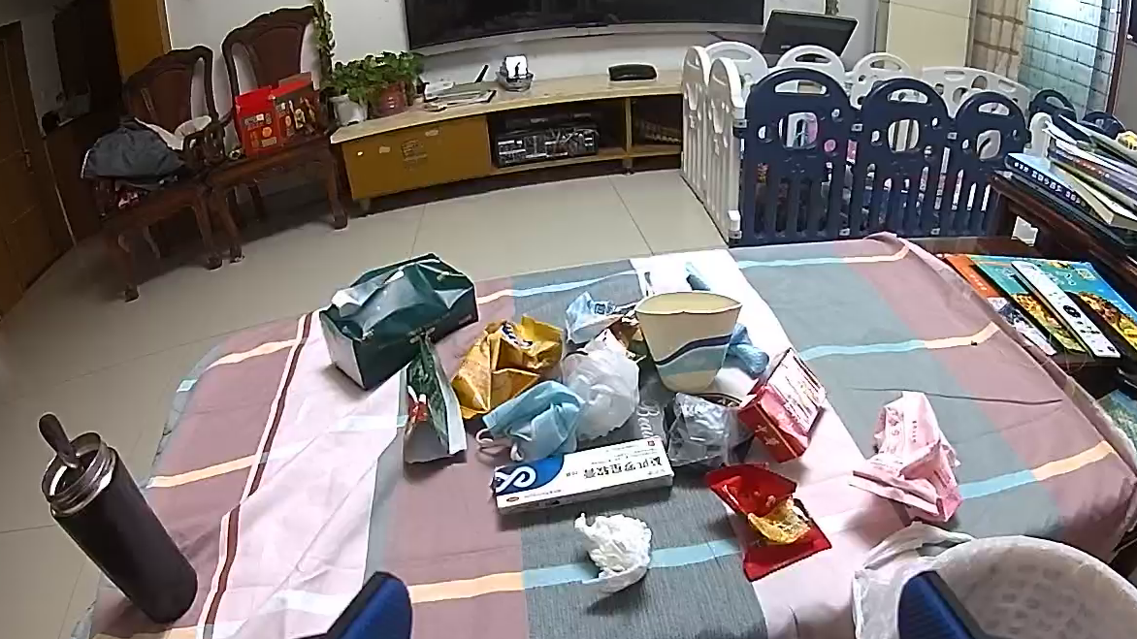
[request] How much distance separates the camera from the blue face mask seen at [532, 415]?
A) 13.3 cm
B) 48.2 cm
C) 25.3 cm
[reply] B)
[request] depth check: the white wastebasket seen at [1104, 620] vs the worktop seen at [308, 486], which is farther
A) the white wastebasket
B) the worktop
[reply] B)
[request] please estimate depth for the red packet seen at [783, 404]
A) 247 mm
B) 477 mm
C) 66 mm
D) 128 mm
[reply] B)
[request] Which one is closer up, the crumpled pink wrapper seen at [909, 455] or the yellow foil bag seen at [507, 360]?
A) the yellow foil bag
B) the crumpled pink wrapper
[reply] B)
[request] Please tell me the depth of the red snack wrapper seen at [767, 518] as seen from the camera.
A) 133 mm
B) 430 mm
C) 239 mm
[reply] B)
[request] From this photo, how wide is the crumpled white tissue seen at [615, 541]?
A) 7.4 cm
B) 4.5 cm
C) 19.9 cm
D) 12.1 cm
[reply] B)
